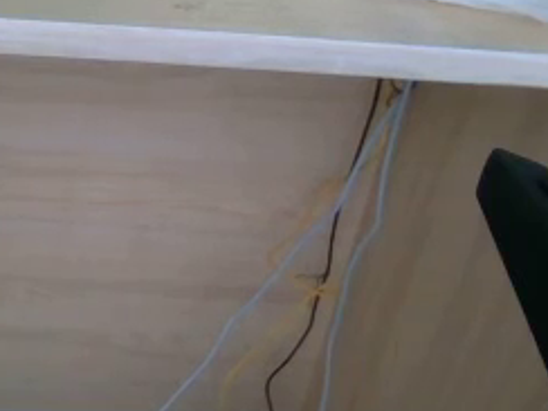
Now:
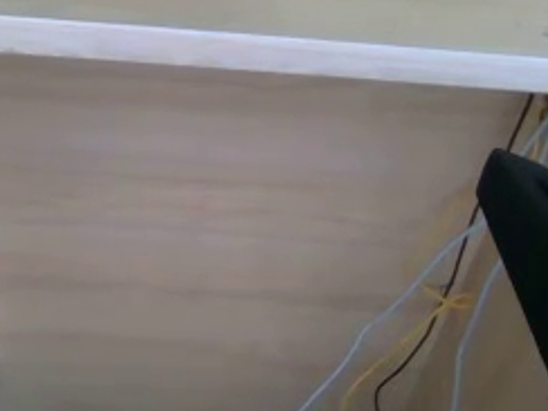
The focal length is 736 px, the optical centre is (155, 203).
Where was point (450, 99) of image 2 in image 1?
[301, 88]
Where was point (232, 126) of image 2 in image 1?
[87, 116]
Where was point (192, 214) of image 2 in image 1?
[60, 204]
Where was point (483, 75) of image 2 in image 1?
[81, 45]
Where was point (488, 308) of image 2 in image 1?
[351, 296]
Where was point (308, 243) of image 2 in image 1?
[180, 234]
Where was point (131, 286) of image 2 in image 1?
[10, 277]
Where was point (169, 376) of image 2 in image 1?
[62, 367]
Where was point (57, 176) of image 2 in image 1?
out of view
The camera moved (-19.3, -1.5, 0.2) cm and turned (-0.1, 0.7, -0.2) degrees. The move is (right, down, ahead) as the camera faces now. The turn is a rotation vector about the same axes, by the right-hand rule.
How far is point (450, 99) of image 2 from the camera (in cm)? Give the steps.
Match in image 1: (301, 88)
Lens distortion: small
Corrected for the turn = (301, 88) rotated by (0.1, -0.7, 0.2) degrees = (292, 87)
Shift in x = 292 - 450 = -158 px
Pixels from centre = 292 - 155 = 137 px
Depth = (focal length * move right - pixels from centre * move ahead) / shift = (736 * (-19.3) - 137 * 0.2) / (-158) = (-14204.8 - 27.4) / (-158) = -14232.2 / (-158) = 90.1 cm
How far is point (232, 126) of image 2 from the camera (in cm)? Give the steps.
Match in image 1: (87, 116)
Lens distortion: small
Corrected for the turn = (87, 116) rotated by (0.1, -0.7, 0.2) degrees = (78, 114)
Shift in x = 78 - 232 = -154 px
Pixels from centre = 78 - 155 = -77 px
Depth = (focal length * move right - pixels from centre * move ahead) / shift = (736 * (-19.3) - (-77) * 0.2) / (-154) = (-14204.8 - (-15.4)) / (-154) = -14189.4 / (-154) = 92.1 cm
